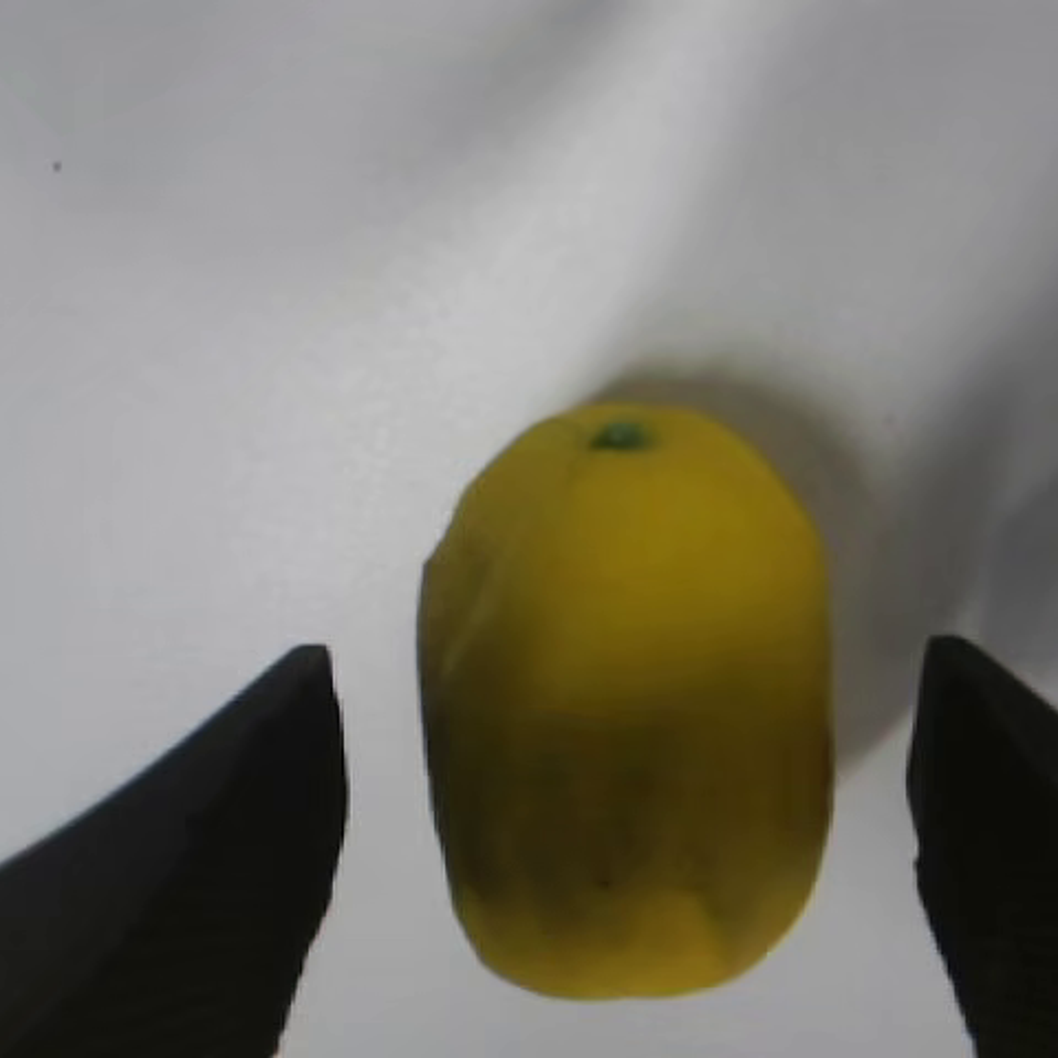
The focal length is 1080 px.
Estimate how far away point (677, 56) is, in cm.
11.9
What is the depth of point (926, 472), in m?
0.13
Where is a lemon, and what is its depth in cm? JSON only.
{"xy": [627, 706], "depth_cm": 9.9}
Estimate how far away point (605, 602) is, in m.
0.10
